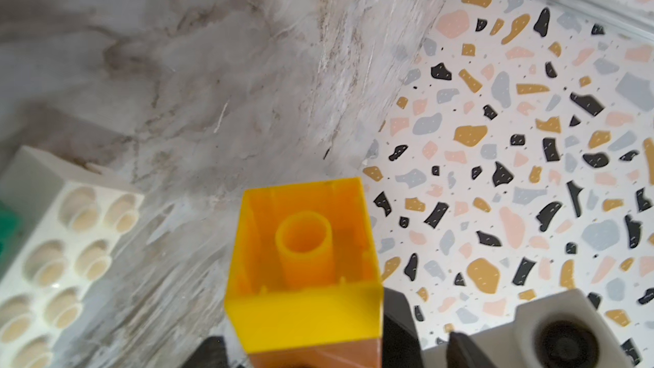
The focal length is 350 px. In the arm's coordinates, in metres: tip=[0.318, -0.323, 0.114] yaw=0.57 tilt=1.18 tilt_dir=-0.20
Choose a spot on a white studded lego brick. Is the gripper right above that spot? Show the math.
White studded lego brick: pixel (77, 205)
Spot straight below the gripper: (121, 201)
Gap right in the picture ≈ -0.006 m
Gap up in the picture ≈ 0.015 m
Picture right, in the arm's axes = (cos(yaw), sin(yaw)) = (cos(0.57), sin(0.57)) = (0.842, 0.540)
Picture up, in the arm's axes = (-sin(yaw), cos(yaw)) = (-0.540, 0.842)
Move = gap right * picture right + gap up * picture up = -0.006 * (0.842, 0.540) + 0.015 * (-0.540, 0.842) = (-0.013, 0.009) m
Target = tip + move = (0.318, -0.323) + (-0.013, 0.009) = (0.305, -0.314) m
Distance to move = sqrt((-0.013)^2 + 0.009^2) = 0.016 m
Lined up (within 0.02 m)? 0.016 < 0.02, so yes
